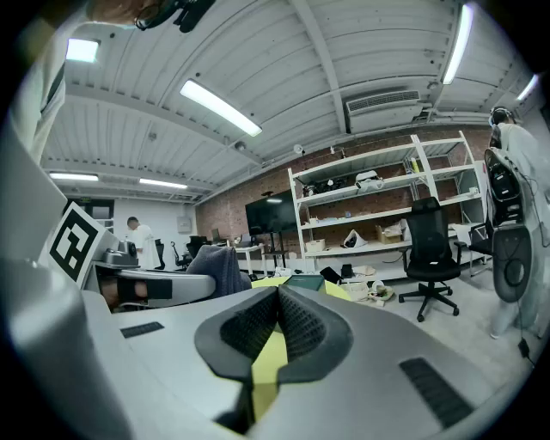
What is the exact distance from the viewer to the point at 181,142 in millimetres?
2040

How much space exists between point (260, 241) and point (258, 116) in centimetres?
271.4

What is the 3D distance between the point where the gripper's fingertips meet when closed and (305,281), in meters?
0.430

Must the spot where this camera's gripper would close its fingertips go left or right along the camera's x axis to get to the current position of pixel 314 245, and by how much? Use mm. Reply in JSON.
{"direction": "right", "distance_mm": 562}

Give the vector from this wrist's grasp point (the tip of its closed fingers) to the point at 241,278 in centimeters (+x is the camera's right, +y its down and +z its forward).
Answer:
(-4.9, 2.9, 7.4)

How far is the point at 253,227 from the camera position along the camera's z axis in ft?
9.448

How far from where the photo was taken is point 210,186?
4.227 meters

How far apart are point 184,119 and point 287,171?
7.621 ft

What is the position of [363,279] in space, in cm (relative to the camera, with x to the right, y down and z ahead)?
(120.2, 81.8, 158.8)

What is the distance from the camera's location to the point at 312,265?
2593 millimetres

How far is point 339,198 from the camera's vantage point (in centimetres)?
237.0

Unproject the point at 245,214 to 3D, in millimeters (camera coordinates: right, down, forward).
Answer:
(-951, -227, 3652)

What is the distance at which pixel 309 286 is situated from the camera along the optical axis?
43.2 cm

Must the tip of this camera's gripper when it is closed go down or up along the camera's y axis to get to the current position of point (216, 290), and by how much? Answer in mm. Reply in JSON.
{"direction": "down", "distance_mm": 37}

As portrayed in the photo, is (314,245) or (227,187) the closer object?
(314,245)

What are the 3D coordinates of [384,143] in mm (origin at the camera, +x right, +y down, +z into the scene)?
(2073, -1556, 1904)

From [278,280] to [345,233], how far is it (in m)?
2.065

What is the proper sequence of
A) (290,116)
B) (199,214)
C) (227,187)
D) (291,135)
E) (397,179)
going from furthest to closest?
(199,214) > (227,187) > (291,135) > (290,116) > (397,179)

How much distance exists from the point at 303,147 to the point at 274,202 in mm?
1425

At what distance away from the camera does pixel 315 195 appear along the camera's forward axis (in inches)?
77.49

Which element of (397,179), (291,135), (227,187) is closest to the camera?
(397,179)

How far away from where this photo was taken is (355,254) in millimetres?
2218

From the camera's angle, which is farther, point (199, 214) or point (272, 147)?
point (199, 214)

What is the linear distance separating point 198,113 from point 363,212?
3346 mm

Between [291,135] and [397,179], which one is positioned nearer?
[397,179]

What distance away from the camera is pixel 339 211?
2411mm

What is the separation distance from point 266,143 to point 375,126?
2.284 meters
